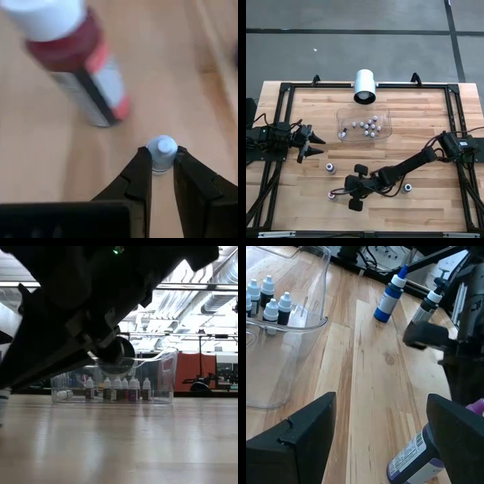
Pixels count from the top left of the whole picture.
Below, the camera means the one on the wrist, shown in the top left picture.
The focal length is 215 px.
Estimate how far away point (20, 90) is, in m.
0.167
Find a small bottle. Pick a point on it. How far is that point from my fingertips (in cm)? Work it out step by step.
Where the fingertips would meet: pixel (163, 156), depth ≈ 10.9 cm
Small bottle: pixel (161, 151), depth ≈ 9.6 cm
Ahead = object depth - fingertip depth = 9.6 - 10.9 = -1.3 cm
Right of the fingertips ≈ -0.2 cm
Down from the fingertips ≈ -0.4 cm
Straight-line distance = √(ahead² + right² + down²) = √((-1.3)² + (-0.2)² + (-0.4)²) = 1.4 cm
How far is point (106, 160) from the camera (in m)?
0.135
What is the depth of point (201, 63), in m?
0.159
